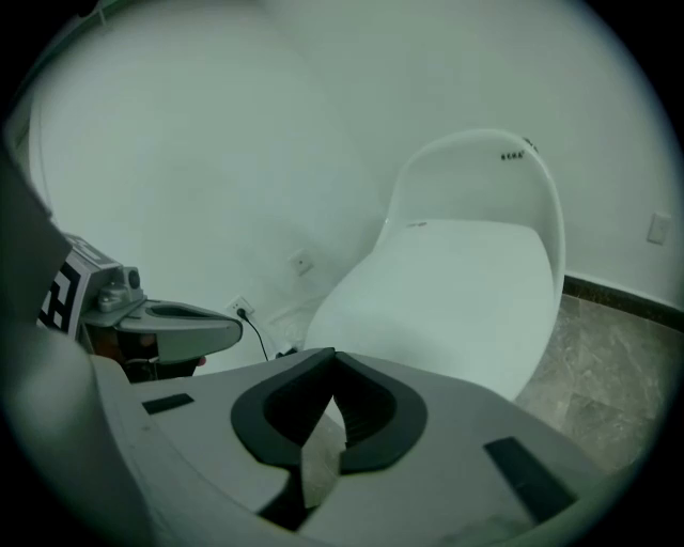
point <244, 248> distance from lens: 566 millimetres
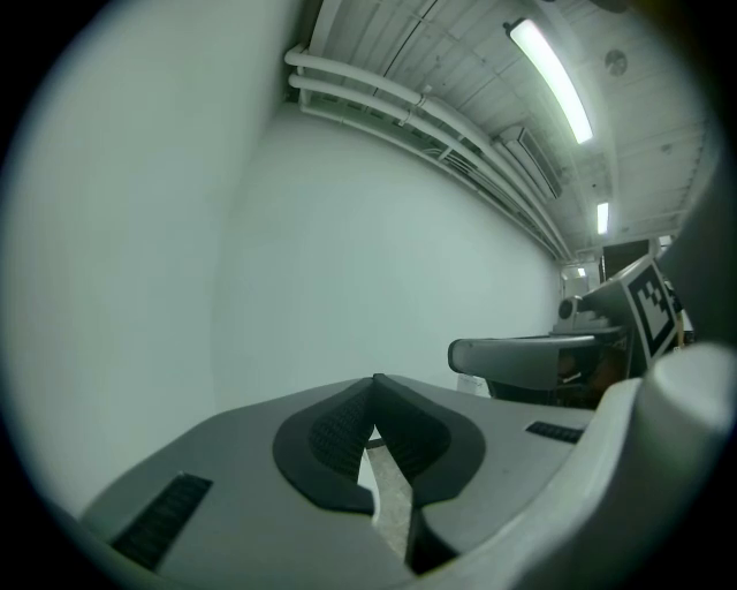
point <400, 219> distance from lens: 1148 millimetres
